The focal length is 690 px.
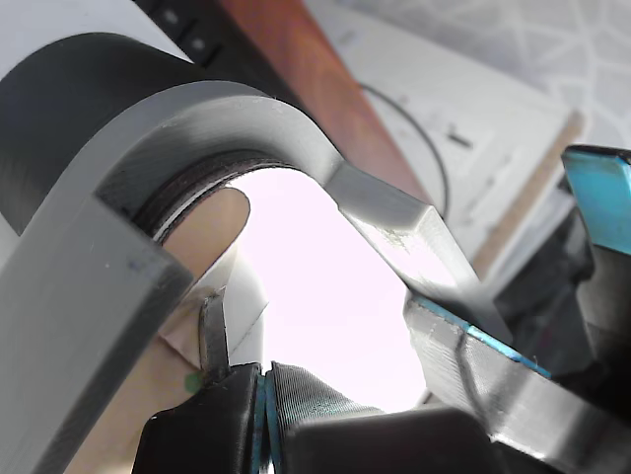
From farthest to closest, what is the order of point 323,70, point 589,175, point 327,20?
1. point 327,20
2. point 323,70
3. point 589,175

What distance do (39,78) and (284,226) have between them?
5.8 cm

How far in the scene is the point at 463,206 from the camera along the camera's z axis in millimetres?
1646

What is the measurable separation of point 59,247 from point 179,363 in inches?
1.25

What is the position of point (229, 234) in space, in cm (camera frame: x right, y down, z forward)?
(-1.5, -0.3, 10.6)

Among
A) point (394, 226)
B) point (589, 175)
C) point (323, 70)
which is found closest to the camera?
point (394, 226)

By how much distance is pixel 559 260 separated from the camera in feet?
6.758

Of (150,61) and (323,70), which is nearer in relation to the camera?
(150,61)

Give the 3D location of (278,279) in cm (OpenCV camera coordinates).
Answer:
(-0.9, 0.5, 12.2)

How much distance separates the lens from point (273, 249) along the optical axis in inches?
4.57

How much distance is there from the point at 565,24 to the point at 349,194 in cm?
220.1

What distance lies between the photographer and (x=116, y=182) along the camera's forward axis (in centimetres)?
9.5

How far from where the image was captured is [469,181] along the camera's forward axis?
168.2 cm

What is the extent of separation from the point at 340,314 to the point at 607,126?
2.096 metres

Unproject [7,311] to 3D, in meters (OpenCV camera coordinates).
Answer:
(-0.047, 0.009, 0.089)

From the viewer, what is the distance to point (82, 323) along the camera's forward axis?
0.083 m

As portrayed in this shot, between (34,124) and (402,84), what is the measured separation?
71.31 inches

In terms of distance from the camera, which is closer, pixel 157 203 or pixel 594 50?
pixel 157 203

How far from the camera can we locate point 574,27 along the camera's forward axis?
2.028m

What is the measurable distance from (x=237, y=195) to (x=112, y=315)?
3.1 centimetres

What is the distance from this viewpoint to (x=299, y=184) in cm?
11.3

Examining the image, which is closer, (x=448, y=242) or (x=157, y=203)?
(x=157, y=203)

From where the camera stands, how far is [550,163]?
1.712 m
